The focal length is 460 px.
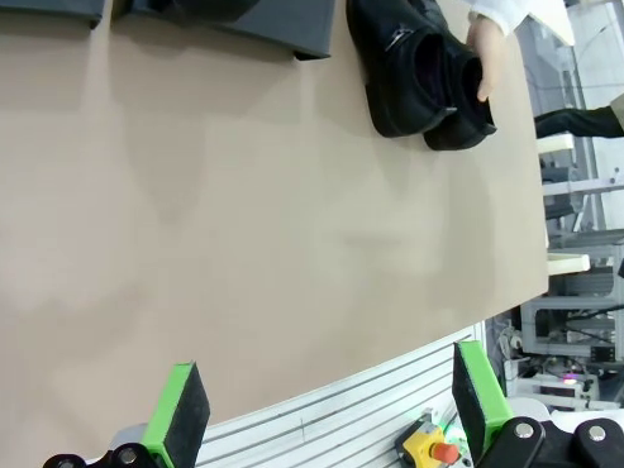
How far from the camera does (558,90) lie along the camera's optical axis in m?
3.48

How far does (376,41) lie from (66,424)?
1.794 feet

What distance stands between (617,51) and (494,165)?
360.5 centimetres

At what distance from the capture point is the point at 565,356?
2533 millimetres

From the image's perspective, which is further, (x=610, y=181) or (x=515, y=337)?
(x=515, y=337)

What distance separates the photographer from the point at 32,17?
0.32 m

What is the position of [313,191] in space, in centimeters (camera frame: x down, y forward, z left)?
(-4.8, 51.8, -0.1)

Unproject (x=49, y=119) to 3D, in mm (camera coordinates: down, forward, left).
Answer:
(-97, 339, 222)

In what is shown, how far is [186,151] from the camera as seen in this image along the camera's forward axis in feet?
1.39

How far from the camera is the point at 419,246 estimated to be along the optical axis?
24.98 inches

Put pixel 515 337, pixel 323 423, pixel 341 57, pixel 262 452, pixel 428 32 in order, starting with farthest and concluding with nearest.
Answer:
pixel 515 337, pixel 323 423, pixel 262 452, pixel 341 57, pixel 428 32

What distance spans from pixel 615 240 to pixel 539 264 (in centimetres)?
176.1

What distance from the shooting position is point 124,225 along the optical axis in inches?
14.97

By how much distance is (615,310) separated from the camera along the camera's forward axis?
2.08 m

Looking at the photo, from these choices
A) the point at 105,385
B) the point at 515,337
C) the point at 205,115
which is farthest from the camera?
the point at 515,337

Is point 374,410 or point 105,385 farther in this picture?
point 374,410

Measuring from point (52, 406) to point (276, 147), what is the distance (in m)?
0.34

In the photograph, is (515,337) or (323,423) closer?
(323,423)

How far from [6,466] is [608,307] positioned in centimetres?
262.6

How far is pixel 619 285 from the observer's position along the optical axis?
201.0 cm

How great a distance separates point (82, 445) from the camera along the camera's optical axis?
0.34 m

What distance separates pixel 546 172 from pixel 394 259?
248.2 centimetres

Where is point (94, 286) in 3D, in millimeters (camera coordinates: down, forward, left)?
(44, 360, 185)
